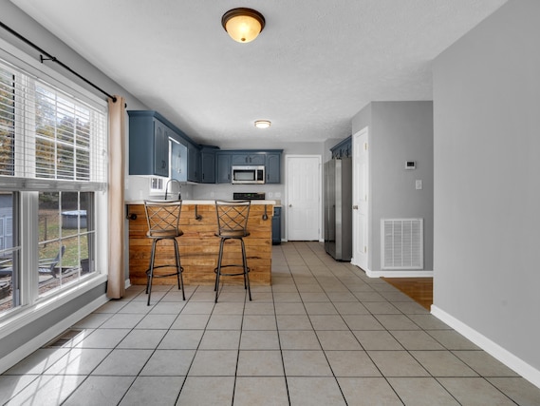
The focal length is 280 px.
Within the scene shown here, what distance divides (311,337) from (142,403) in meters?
1.22

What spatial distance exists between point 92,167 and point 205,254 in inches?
60.8

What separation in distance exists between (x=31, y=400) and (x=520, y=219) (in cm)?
297

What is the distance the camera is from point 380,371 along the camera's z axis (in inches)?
69.0

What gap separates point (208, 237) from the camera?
3364mm

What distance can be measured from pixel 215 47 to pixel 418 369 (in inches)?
109

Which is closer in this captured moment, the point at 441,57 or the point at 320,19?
the point at 320,19

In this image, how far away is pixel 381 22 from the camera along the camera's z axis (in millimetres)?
2047

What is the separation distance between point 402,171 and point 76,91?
12.2 feet

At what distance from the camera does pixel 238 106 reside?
3866 mm

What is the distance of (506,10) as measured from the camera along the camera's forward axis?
1.88 m

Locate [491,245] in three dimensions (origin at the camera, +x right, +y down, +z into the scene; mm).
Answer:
(1530, 297, 2002)

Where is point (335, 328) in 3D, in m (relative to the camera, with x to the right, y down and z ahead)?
(0.53, 1.02, 2.30)

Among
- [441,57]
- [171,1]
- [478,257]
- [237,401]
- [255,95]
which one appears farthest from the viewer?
[255,95]

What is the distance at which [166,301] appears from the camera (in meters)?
2.80

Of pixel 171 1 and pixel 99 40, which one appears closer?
pixel 171 1

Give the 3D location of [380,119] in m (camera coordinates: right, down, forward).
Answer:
(1.43, -1.09, 3.71)

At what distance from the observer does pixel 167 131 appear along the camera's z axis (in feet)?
12.8

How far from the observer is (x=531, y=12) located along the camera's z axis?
1708 millimetres

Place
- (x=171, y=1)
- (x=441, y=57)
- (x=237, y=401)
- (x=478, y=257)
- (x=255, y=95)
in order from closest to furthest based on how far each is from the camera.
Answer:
(x=237, y=401) → (x=171, y=1) → (x=478, y=257) → (x=441, y=57) → (x=255, y=95)

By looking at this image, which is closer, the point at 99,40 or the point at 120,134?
the point at 99,40

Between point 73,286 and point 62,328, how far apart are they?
35cm

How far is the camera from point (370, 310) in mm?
2683
